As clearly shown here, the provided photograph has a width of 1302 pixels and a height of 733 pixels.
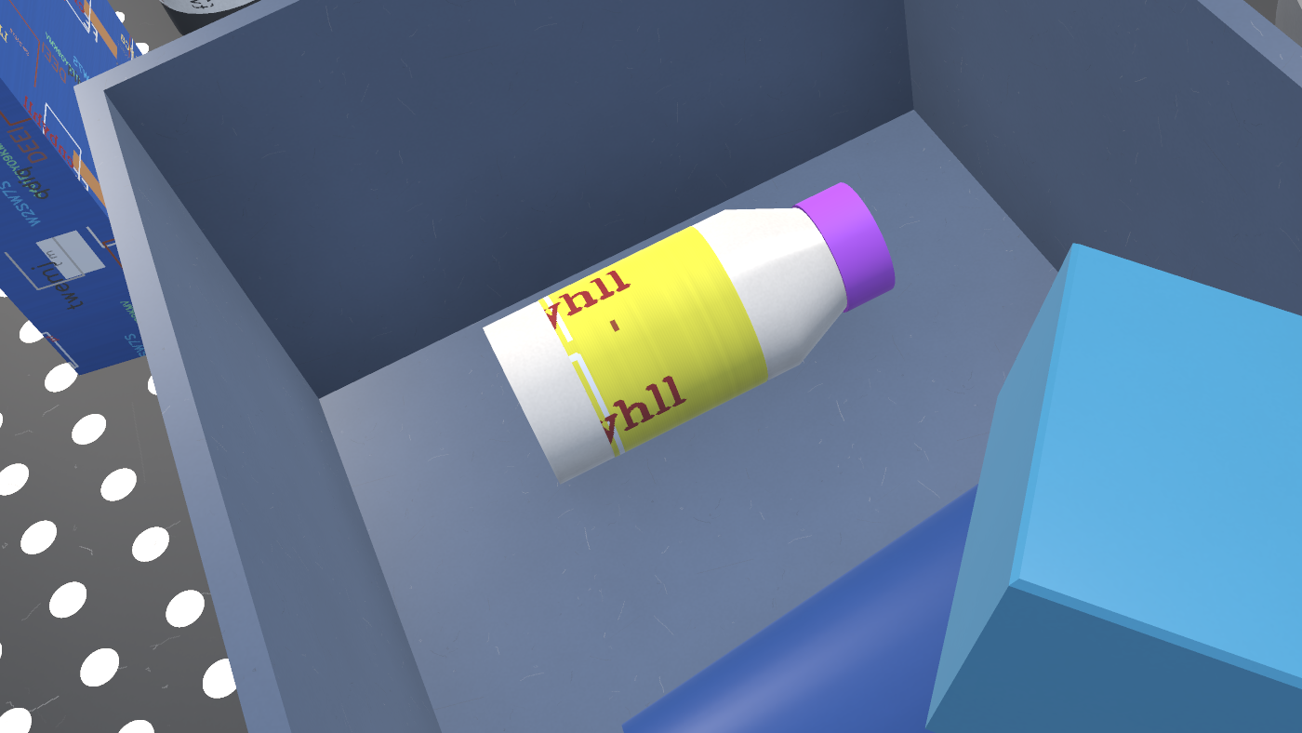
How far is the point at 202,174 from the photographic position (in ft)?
1.085

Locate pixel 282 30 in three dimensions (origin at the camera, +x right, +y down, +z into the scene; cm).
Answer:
(-8.0, -7.3, 31.3)

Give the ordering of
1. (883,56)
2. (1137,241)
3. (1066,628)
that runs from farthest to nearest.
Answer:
(883,56) → (1137,241) → (1066,628)

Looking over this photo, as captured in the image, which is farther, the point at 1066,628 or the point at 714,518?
the point at 714,518

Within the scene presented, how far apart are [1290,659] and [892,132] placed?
25.5 cm

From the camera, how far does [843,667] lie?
247 mm

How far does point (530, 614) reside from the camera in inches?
13.54

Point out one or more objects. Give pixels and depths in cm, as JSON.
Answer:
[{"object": "bottle", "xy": [686, 324], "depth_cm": 33.6}]

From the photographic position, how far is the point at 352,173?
348 mm

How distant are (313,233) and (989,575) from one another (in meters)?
0.214

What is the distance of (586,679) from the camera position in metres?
0.331

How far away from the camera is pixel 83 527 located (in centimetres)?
39.3

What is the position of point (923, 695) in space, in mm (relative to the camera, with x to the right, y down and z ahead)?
(45, 55, 240)

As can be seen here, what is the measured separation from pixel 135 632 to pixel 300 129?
0.453 ft

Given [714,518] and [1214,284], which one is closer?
[1214,284]

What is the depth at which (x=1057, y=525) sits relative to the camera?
187 mm

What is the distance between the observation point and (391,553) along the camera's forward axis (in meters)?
0.363

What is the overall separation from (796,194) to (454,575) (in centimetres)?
14.3
